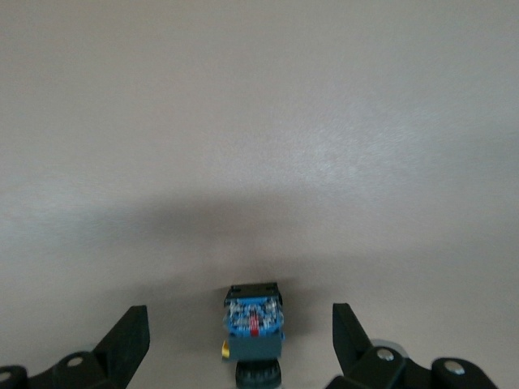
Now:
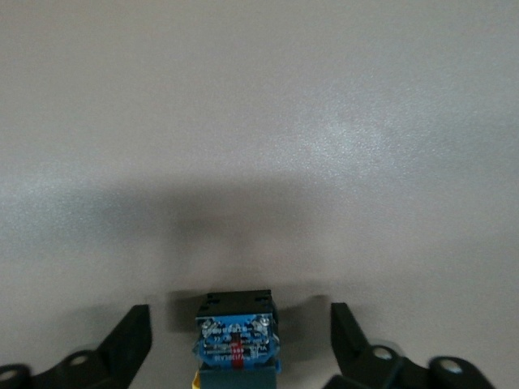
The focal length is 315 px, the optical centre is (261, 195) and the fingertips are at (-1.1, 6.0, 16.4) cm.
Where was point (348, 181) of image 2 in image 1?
[350, 191]
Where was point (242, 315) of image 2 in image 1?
[258, 298]
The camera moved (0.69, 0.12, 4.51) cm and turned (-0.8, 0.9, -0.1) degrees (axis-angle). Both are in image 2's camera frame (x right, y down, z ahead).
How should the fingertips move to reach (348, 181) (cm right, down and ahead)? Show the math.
In image 1: (350, 191)
Lens distortion: small
Corrected for the turn = (350, 191) rotated by (0.8, -0.9, 0.1) degrees = (345, 187)
Parallax in y = 187 − 181 = 6 px, too small to triangulate
Depth ≈ 15.0 cm
Right of the camera = (x − centre x) × depth / focal length = (348 − 261) × 15.0 / 315 = 4.1 cm
Down from the camera = (y − centre y) × depth / focal length = (181 − 195) × 15.0 / 315 = -0.7 cm
From the fingertips = (right, down, depth) − fingertips = (4.1, -0.7, 15.0) − (-1.1, 6.0, 16.4) = (5.2, -6.7, -1.4) cm
Between the fingers? no
